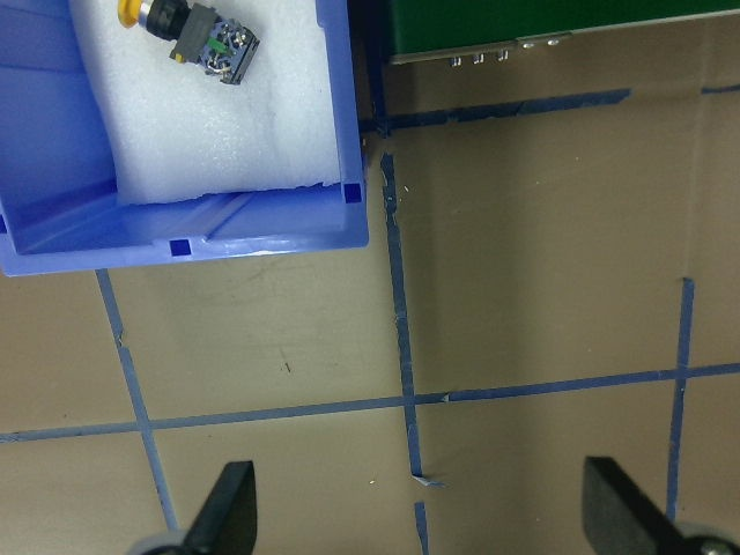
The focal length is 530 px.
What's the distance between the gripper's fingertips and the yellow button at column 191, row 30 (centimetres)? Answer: 30.2cm
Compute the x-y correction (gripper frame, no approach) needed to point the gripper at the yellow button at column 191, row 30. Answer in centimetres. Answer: left 12.6cm and up 19.4cm
